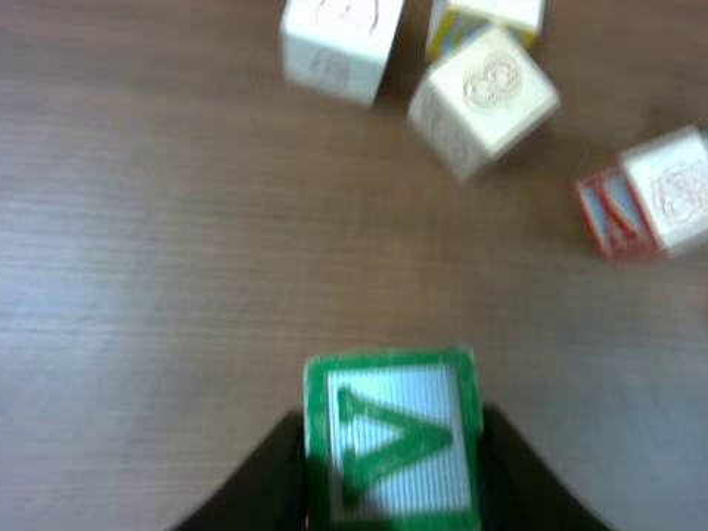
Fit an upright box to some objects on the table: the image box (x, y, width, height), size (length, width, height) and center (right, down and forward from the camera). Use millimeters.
- white wooden block: [409, 27, 151, 153], [31, 31, 30], [37, -48, 147] mm

